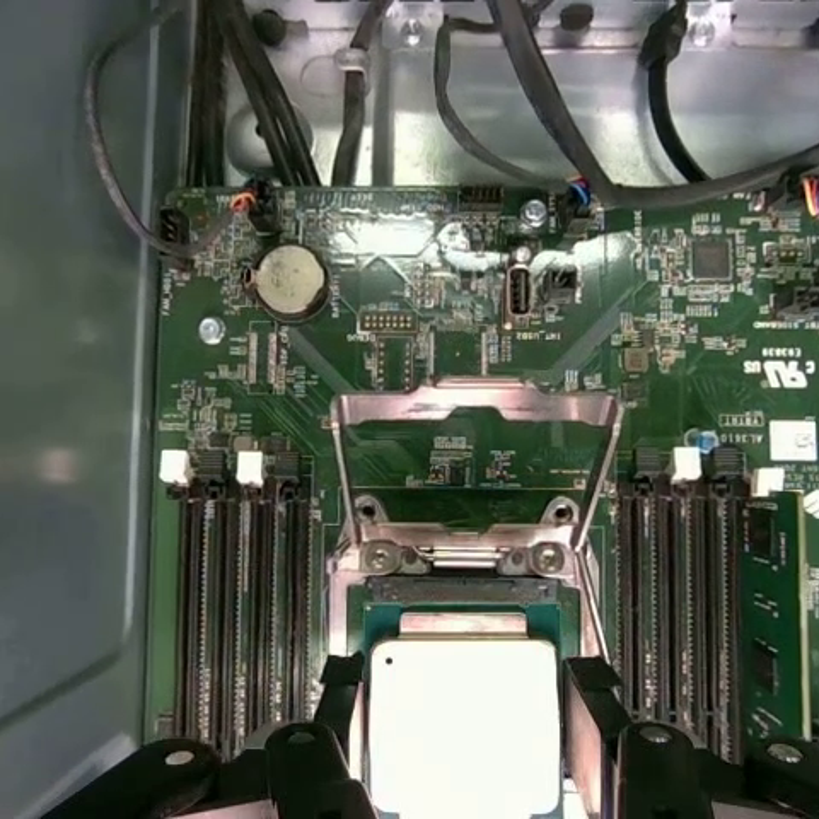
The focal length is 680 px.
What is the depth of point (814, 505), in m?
0.191
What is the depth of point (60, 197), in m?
0.151
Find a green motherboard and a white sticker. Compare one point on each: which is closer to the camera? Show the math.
Green motherboard: pixel (782, 587), depth ≈ 16.4 cm
White sticker: pixel (792, 439), depth ≈ 19.2 cm
Compare the depths: 16.4 < 19.2
Closer: green motherboard
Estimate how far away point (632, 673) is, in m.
0.187
